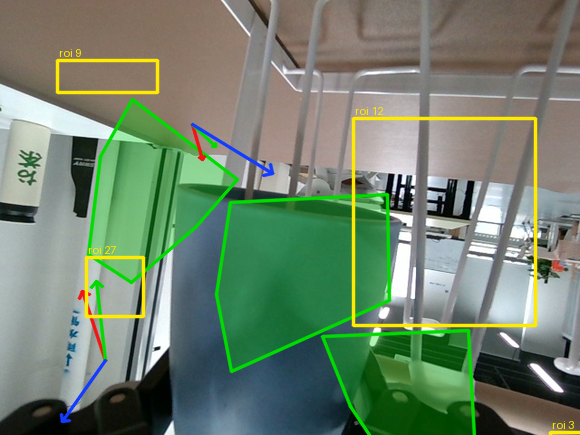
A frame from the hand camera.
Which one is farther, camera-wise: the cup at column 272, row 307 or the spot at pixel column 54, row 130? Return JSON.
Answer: {"result": "spot at pixel column 54, row 130"}
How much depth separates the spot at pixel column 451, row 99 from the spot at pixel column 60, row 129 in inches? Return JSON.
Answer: {"result_in": 18.7}
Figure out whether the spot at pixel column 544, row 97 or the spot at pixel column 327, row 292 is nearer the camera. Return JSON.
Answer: {"result": "spot at pixel column 327, row 292"}
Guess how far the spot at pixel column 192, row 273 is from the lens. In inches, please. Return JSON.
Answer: {"result_in": 3.8}
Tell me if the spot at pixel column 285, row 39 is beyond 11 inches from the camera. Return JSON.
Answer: {"result": false}
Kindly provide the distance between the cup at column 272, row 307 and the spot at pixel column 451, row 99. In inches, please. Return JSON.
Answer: {"result_in": 8.8}
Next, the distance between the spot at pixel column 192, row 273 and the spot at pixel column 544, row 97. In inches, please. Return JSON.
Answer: {"result_in": 6.0}
